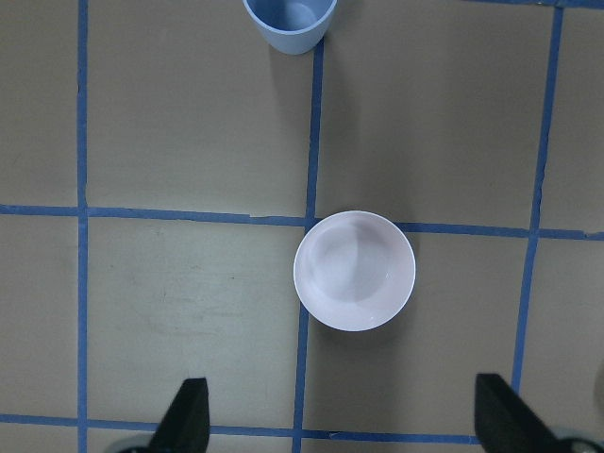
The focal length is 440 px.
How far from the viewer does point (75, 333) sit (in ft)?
1.553

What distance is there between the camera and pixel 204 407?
0.464ft

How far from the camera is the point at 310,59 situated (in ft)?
1.460

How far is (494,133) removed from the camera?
45.5cm

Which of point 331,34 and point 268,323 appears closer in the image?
point 331,34

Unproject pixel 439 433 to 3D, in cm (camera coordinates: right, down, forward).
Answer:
(15.2, 23.1, 49.2)

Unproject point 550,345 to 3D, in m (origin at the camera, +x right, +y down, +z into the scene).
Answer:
(0.271, 0.130, 0.481)

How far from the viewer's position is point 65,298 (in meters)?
0.469

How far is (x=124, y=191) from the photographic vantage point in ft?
1.500

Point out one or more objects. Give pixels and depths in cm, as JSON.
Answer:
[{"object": "pale pink bowl", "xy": [353, 270], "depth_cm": 46.6}]

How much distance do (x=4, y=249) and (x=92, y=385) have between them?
0.173 meters

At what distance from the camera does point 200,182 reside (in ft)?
1.500

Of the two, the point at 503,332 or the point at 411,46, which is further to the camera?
the point at 503,332

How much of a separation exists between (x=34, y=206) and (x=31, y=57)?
151 mm

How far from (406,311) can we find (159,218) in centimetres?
28.1

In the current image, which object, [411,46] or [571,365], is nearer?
[411,46]

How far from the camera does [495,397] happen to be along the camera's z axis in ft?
0.425

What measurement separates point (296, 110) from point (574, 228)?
32.0 cm
